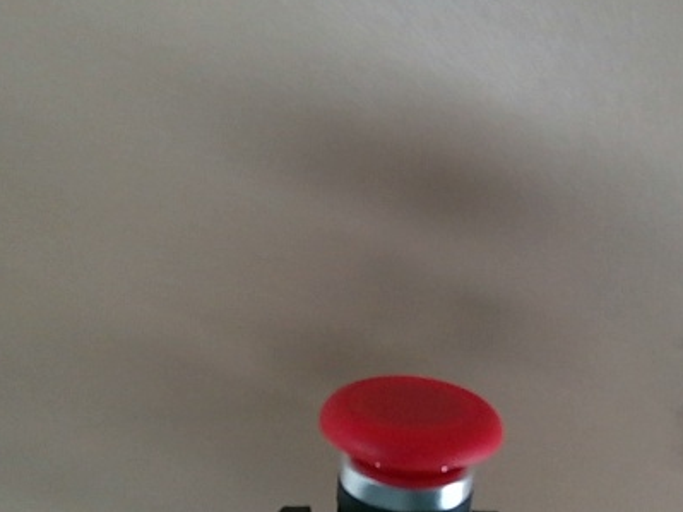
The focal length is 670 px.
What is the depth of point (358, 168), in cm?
30.8
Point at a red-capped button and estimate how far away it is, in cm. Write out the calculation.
Pixel: (411, 430)
Opposite edges: (322, 431), (502, 431)
Span in the image = 502 - 322 = 180 px
Real span ≈ 3.7 cm
Distance from the camera = focal length * real span / span in the image = 670 * 3.7 / 180 = 13.8 cm
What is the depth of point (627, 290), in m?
0.324
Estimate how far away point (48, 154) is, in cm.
30.9
